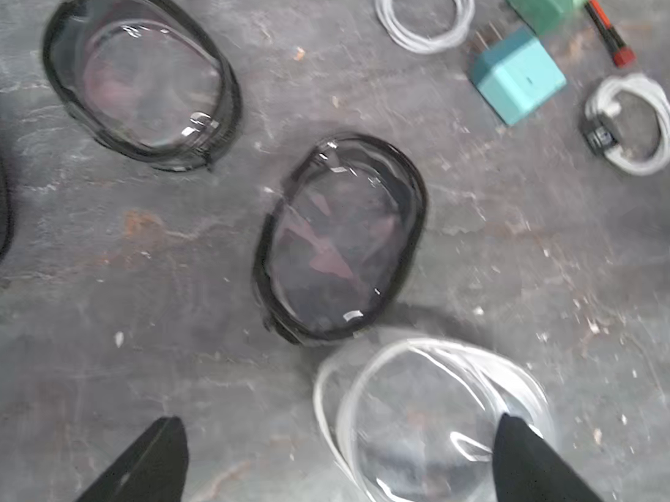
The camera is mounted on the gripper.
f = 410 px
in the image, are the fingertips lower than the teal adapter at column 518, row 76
Yes
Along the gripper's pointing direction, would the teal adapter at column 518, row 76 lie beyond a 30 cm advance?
No
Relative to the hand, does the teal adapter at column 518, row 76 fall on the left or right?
Right
